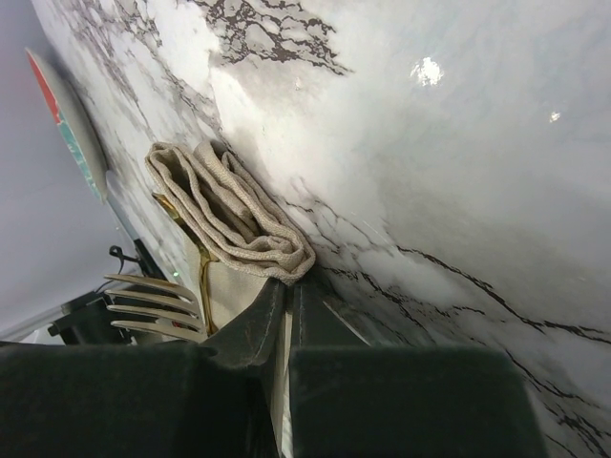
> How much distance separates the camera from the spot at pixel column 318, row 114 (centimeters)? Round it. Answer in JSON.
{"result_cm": 10}
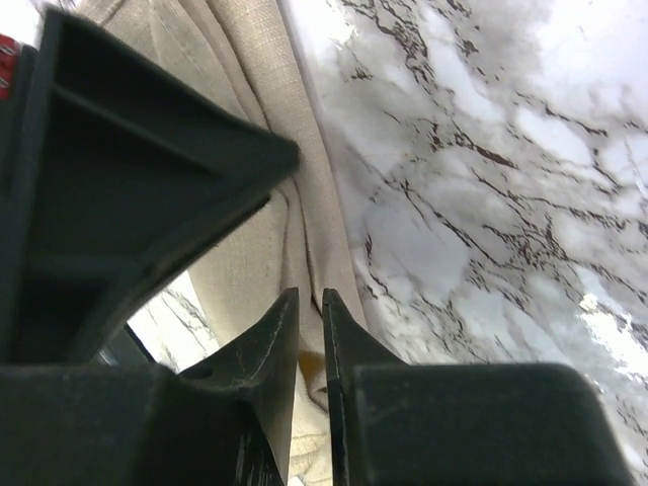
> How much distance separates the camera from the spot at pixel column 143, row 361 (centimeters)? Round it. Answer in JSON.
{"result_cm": 34}
